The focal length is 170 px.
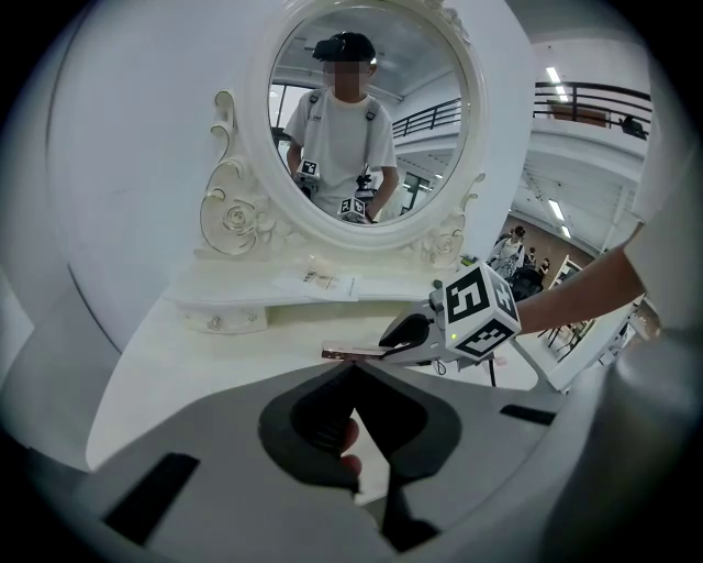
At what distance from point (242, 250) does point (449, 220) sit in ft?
1.664

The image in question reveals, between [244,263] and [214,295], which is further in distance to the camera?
[244,263]

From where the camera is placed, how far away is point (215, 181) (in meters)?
0.220

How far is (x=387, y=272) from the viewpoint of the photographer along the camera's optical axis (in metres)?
0.418

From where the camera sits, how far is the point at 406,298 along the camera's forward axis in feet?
1.121

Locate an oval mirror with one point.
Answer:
(417, 66)

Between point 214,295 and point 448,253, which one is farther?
point 448,253

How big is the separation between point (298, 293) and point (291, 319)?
0.323 ft

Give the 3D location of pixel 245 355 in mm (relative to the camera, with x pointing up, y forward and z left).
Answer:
(-129, 240, 180)

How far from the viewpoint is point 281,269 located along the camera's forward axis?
317 mm

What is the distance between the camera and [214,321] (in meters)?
0.230

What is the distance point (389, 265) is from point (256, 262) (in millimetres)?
319

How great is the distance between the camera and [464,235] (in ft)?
1.446

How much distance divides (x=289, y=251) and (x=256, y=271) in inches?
3.11

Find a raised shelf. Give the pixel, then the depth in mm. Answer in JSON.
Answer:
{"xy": [237, 299], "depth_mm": 226}

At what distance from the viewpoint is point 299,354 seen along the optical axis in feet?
0.890

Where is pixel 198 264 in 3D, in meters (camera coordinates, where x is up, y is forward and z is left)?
(0.033, 0.271, 0.318)

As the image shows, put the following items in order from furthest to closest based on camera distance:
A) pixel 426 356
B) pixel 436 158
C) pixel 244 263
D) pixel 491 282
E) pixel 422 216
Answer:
1. pixel 436 158
2. pixel 422 216
3. pixel 244 263
4. pixel 426 356
5. pixel 491 282

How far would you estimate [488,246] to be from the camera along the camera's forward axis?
1.760ft
